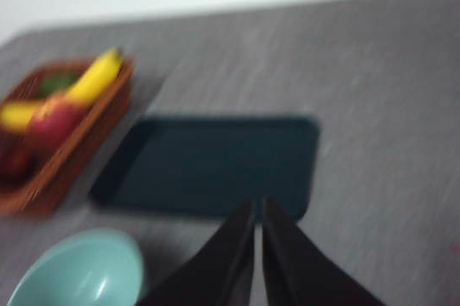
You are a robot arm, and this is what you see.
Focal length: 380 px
(1) Looking at the image, does the black tray seen at <216, 162> sit to the right of the end effector?
Solution: no
(2) Advance the TCP 70cm along its approach direction: would it remain short of the black tray seen at <216, 162>?
Solution: no
